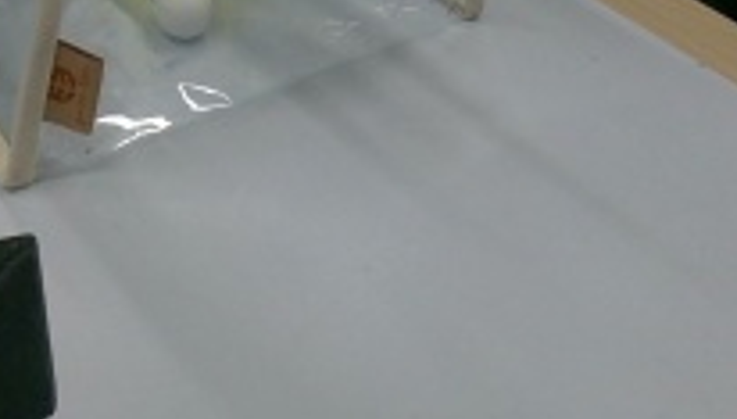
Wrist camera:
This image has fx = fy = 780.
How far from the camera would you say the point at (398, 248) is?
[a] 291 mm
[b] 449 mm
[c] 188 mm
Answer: a
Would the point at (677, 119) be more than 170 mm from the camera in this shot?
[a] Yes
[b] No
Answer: a
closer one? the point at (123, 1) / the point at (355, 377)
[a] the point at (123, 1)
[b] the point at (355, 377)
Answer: b
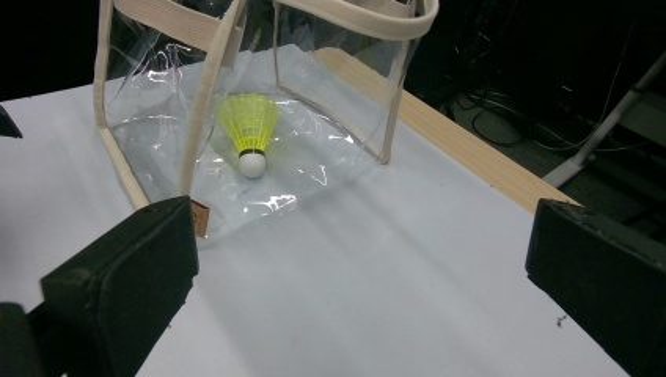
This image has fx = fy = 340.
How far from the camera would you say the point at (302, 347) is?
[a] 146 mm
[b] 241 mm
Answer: b
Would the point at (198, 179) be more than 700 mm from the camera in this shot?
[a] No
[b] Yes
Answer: a
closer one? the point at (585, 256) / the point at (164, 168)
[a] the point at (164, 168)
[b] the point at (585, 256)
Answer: b
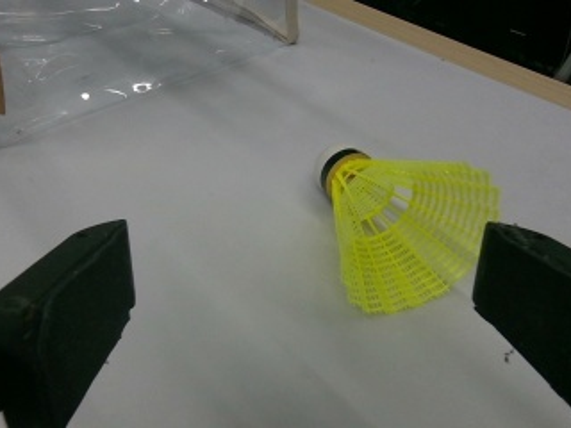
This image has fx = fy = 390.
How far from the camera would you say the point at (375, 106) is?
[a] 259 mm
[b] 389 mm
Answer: a
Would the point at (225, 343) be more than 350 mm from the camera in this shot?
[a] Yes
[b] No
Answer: b
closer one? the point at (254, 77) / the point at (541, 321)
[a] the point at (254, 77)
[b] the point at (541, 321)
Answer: b
